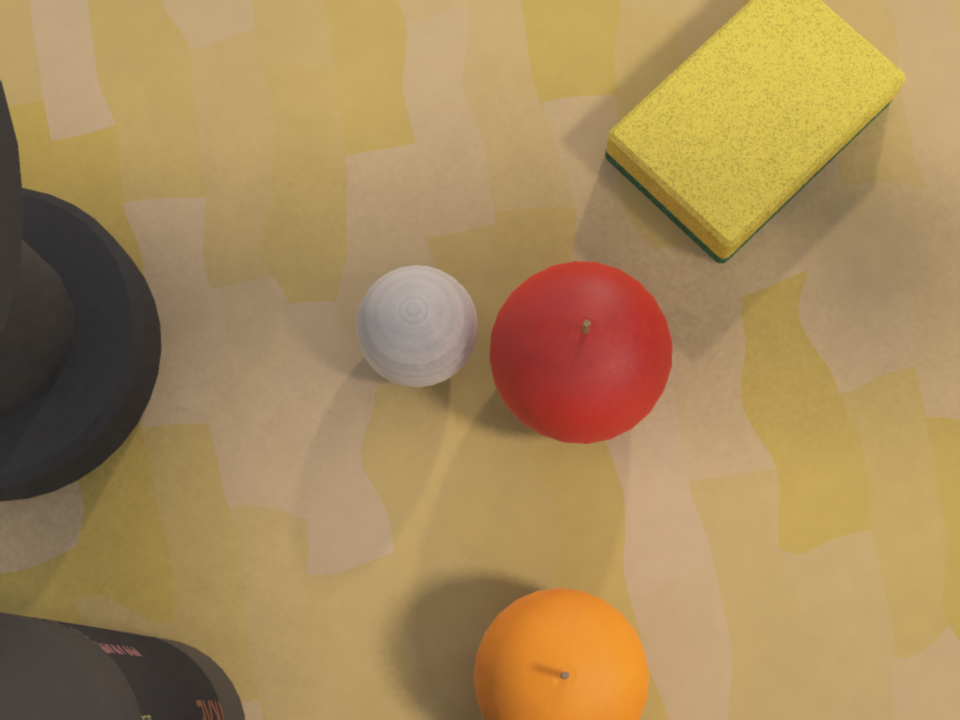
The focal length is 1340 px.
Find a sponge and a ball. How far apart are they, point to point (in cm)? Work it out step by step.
Sponge: pixel (752, 119), depth ≈ 54.5 cm
Ball: pixel (417, 326), depth ≈ 50.3 cm
Gap in the image plane ≈ 15.9 cm
Depth gap = 54.5 - 50.3 = 4.2 cm
Total distance = √(gap in the image plane² + depth gap²) = √(15.9² + 4.2²) = 16.4 cm
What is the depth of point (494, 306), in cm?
55.3
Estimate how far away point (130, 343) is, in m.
0.516
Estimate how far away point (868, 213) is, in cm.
56.0
